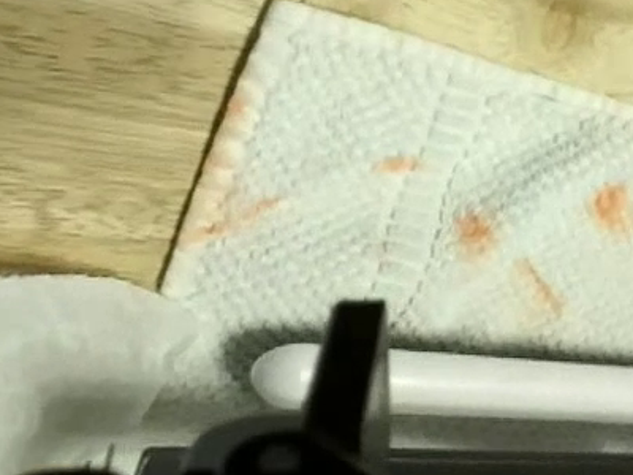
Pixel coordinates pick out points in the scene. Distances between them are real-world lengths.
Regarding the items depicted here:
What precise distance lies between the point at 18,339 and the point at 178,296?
0.044 metres

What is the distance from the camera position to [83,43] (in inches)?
12.22

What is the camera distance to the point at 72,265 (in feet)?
1.100

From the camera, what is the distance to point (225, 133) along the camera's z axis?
1.079 ft

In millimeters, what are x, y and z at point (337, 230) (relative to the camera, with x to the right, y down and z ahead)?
(7, -2, 352)

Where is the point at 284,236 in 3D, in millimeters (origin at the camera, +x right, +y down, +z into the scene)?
(-9, 0, 347)

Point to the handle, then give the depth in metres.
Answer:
(557, 388), 0.389 metres

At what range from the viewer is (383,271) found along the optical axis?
35.8 cm

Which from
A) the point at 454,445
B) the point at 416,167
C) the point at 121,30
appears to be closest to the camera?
the point at 121,30

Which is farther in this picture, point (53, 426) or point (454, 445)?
point (454, 445)

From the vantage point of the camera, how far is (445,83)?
1.125 feet

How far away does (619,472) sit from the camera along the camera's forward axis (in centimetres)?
36.6

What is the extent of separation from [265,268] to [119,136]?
0.058 m

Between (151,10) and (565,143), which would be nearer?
(151,10)

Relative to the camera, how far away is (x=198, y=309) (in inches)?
13.71

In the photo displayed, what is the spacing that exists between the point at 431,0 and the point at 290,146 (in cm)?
5.9

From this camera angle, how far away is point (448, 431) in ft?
1.277
